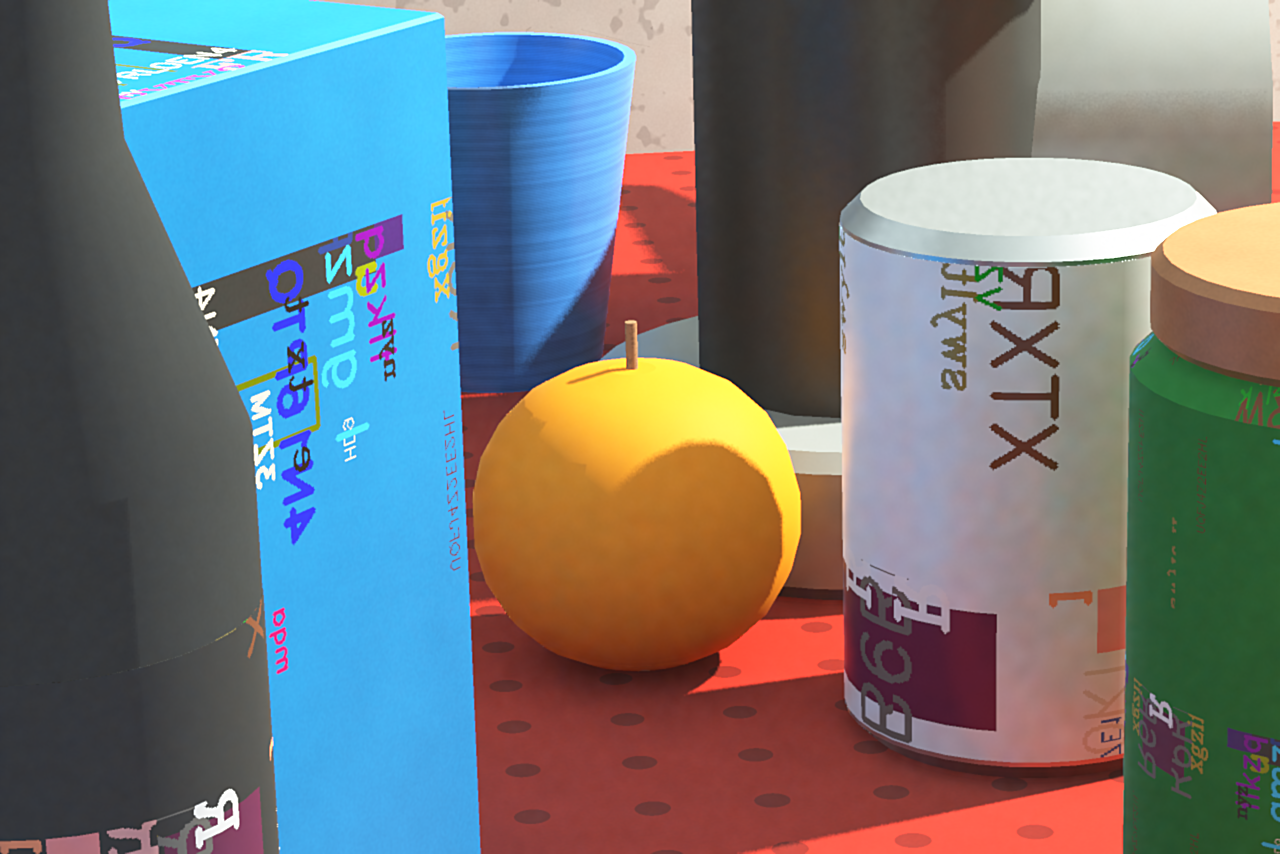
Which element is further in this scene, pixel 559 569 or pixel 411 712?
pixel 559 569

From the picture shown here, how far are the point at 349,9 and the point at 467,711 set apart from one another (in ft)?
0.419

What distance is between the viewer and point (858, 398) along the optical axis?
69.7cm

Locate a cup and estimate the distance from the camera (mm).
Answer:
(534,200), 944 mm

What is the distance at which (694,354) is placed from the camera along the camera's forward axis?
86.9 cm

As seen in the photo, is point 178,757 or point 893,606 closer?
point 178,757

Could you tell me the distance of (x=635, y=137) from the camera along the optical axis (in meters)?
1.240

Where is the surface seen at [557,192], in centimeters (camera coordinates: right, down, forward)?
(-2.2, -6.2, 94.6)

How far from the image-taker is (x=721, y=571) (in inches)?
28.87

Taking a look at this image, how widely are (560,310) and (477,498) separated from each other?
8.44 inches

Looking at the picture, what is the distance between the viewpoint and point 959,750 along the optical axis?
0.698 meters

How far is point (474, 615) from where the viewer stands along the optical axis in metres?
0.798

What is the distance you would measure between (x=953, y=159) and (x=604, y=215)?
18.2 centimetres

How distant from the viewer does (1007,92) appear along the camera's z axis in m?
0.805

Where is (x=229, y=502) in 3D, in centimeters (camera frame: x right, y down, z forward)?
(-5.3, 1.0, 45.7)

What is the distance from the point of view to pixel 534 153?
0.938 metres

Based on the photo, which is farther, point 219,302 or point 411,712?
point 411,712

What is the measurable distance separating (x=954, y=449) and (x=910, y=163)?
133mm
